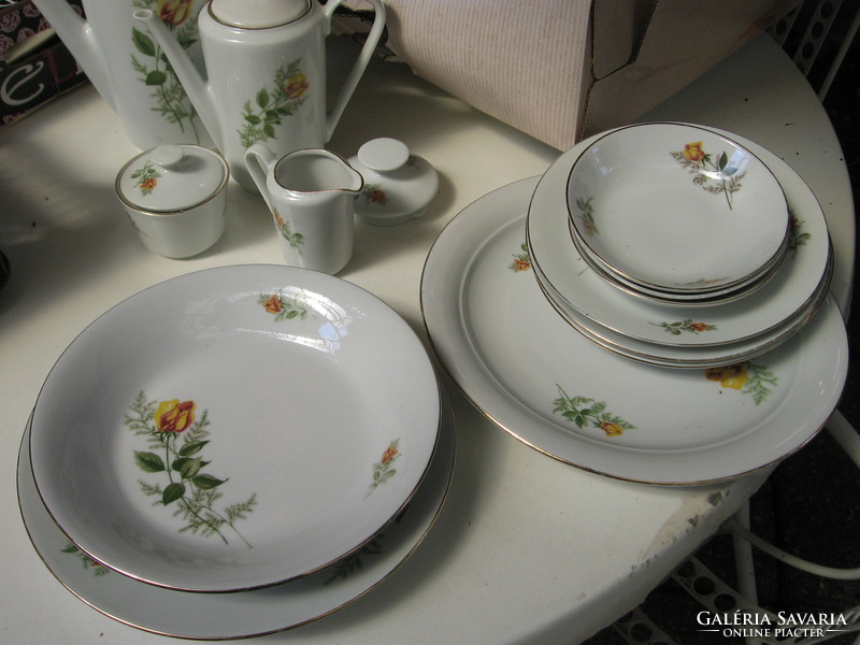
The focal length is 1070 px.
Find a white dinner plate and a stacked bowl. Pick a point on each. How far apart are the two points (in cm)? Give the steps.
White dinner plate: pixel (602, 382), depth: about 68.5 cm
Stacked bowl: pixel (234, 452), depth: about 64.8 cm
Offset across the image: about 23.3 cm
Depth offset = 68.5 - 64.8 = 3.7 cm
Total distance = sqrt(offset across the image^2 + depth offset^2) = sqrt(23.3^2 + 3.7^2) = 23.6 cm
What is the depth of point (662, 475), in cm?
61.9
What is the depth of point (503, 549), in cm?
61.4
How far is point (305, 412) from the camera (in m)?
0.666
